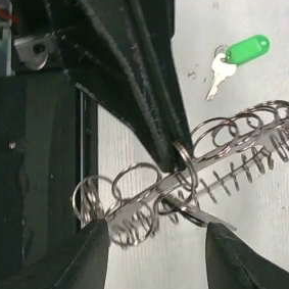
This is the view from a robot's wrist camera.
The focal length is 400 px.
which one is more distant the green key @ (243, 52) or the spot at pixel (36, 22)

the green key @ (243, 52)

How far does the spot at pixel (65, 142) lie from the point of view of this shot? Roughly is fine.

around 47 cm

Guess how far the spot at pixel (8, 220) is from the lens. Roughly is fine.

around 46 cm

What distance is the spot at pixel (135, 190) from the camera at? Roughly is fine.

around 44 cm

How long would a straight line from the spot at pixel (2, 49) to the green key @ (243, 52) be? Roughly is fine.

around 29 cm

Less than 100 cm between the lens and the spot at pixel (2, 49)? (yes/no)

yes

